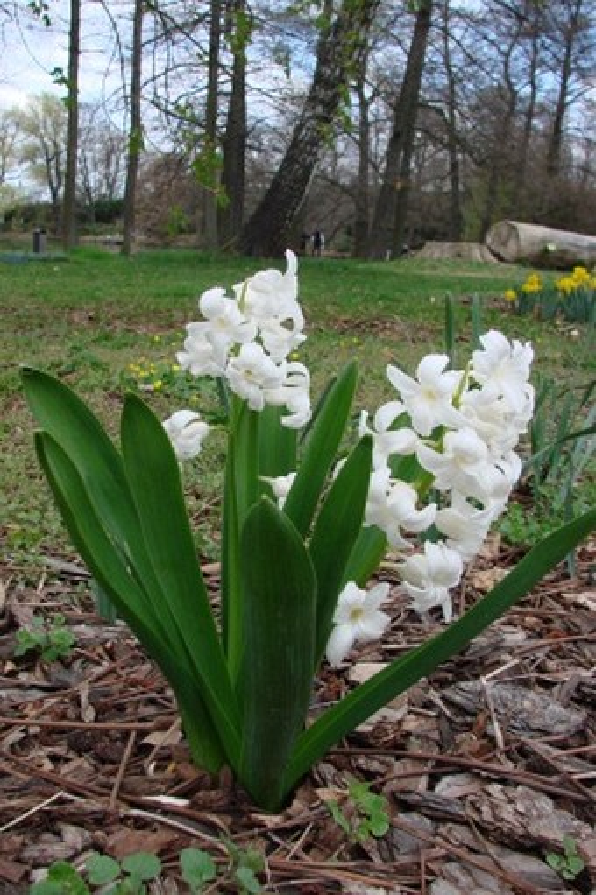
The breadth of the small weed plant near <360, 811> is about 2.9 centimetres.
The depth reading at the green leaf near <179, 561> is 72.8 centimetres.
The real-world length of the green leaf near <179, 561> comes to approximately 19.7 centimetres.
